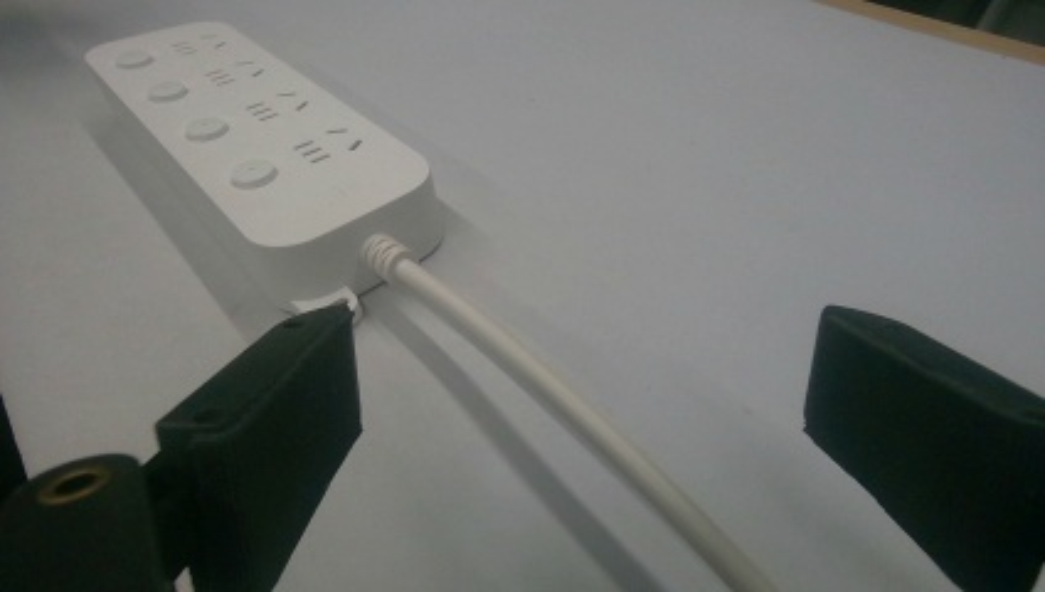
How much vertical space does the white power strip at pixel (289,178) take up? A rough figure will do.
34 millimeters
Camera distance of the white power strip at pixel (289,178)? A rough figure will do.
187 millimeters
